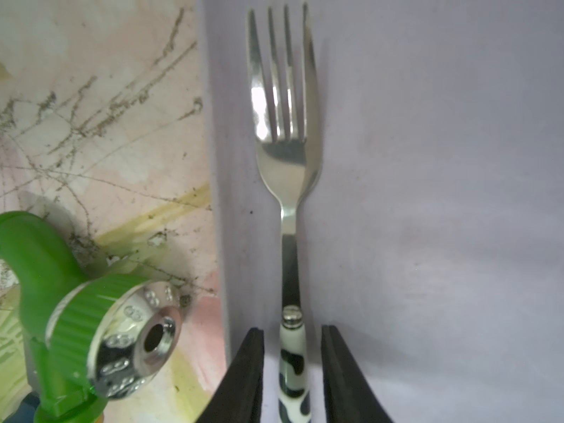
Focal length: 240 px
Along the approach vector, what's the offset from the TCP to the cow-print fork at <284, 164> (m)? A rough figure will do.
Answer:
0.02 metres
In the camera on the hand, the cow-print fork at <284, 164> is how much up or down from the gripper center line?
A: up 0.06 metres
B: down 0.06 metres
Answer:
A: up 0.06 metres
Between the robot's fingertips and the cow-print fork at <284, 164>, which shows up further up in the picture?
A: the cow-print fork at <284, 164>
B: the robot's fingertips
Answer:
A: the cow-print fork at <284, 164>
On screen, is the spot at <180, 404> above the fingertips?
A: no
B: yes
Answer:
A: no
